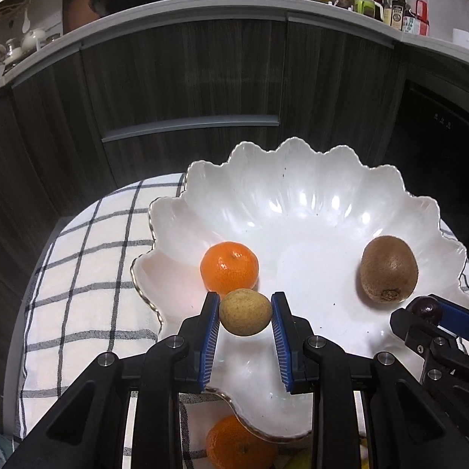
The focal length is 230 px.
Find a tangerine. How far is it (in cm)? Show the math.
Pixel: (228, 266)
Edges: (201, 274), (257, 260)
Size in pixels = √((257 − 201)² + (274 − 260)²) = 58 px
Real size ≈ 4.6 cm
Distance from the camera = focal length × real size / size in pixels = 230 × 4.6 / 58 = 18.2 cm
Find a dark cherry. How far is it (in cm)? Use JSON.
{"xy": [426, 307], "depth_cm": 11.3}
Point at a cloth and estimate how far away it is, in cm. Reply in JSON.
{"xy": [85, 309], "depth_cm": 18.4}
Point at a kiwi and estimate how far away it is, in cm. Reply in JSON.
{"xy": [389, 272], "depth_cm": 16.0}
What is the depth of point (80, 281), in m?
0.204
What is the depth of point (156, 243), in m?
0.168
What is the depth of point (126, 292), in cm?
20.1
